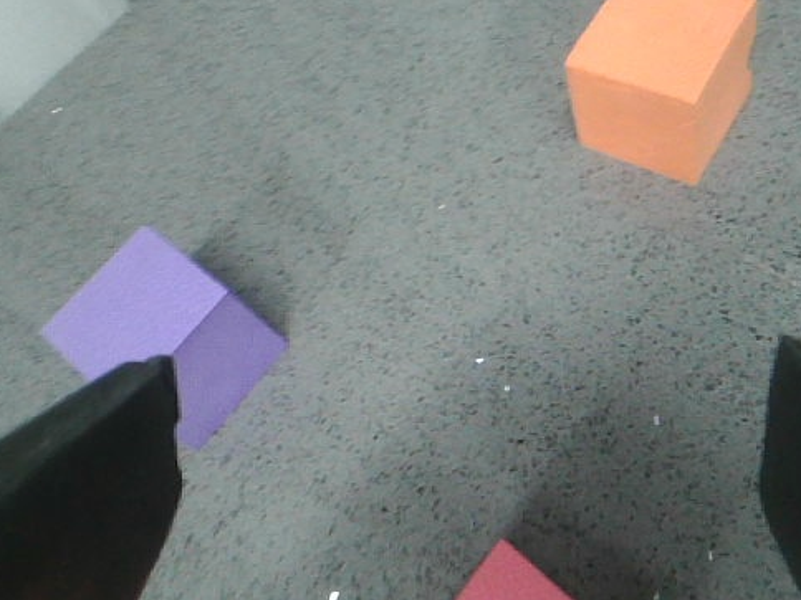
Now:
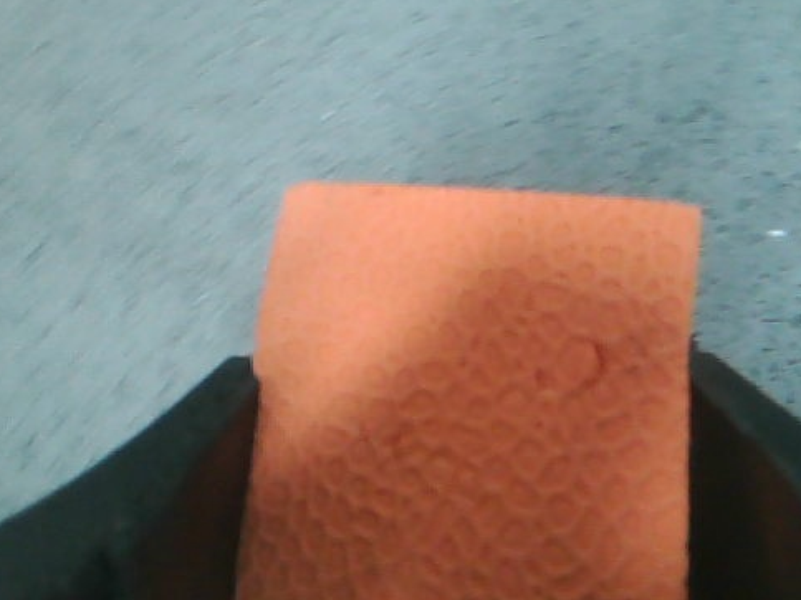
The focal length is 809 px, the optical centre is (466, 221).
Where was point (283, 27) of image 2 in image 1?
out of view
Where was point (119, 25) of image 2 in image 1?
out of view
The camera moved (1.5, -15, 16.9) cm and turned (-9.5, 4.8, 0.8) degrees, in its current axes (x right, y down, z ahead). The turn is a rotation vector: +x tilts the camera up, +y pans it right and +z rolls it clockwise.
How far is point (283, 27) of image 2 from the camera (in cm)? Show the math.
Same point in image 1: out of view, so can't triangulate
Estimated depth ≈ 27.0 cm
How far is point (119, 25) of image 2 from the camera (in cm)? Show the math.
Same point in image 1: out of view, so can't triangulate
Estimated depth ≈ 28.2 cm
